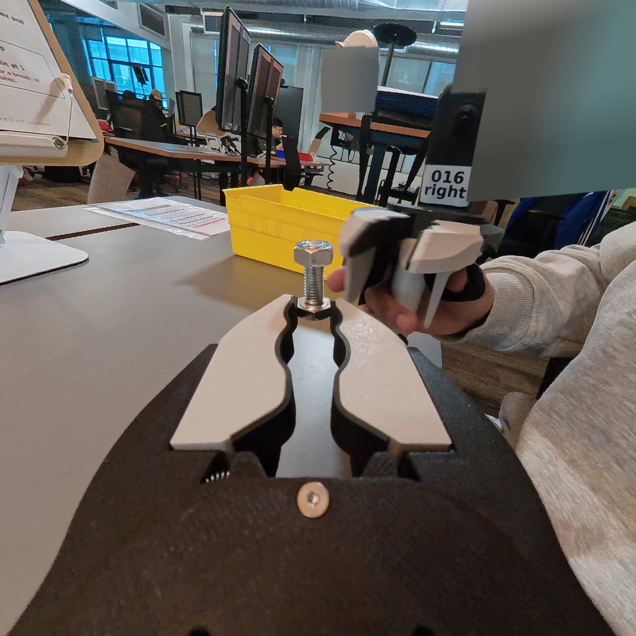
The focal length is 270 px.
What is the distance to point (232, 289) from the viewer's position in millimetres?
370

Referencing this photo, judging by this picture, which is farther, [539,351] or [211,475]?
[539,351]

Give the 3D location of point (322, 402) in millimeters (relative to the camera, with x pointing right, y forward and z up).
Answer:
(4, 227, -72)

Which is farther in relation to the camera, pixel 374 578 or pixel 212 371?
pixel 212 371

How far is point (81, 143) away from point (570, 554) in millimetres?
583

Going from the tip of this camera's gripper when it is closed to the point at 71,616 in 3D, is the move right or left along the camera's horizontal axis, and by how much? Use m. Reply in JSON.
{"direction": "left", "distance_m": 0.034}

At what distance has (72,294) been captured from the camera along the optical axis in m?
0.300

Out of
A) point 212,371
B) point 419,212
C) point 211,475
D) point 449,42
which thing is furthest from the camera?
point 449,42

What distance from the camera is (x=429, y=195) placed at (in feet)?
0.734

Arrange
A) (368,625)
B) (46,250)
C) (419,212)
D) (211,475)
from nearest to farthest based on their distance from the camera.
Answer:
(368,625) < (211,475) < (419,212) < (46,250)

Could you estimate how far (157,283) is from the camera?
35.1 cm

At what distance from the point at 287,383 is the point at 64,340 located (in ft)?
0.894

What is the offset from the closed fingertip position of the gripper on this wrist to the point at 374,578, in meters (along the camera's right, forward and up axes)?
(0.010, -0.103, -0.049)

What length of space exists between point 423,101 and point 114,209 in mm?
1544

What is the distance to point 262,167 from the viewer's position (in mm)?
3054

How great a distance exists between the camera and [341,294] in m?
0.406

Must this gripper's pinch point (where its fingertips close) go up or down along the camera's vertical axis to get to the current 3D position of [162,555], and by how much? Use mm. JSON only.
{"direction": "down", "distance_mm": 48}

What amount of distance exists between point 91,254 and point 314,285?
42.9 cm

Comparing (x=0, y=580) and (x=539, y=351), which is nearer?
(x=0, y=580)

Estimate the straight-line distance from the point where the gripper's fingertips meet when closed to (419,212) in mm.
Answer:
110

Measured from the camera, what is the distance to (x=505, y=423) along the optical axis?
32.9 cm

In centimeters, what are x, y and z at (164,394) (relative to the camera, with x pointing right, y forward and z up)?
(-4.4, 7.6, -2.2)

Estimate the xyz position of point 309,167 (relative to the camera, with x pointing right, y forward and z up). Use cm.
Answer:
(-13.5, 443.2, 250.6)

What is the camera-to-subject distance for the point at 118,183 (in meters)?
2.268

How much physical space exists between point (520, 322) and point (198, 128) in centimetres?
278.5

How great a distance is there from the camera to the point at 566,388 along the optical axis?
0.694ft

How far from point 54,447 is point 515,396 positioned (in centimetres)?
45.8
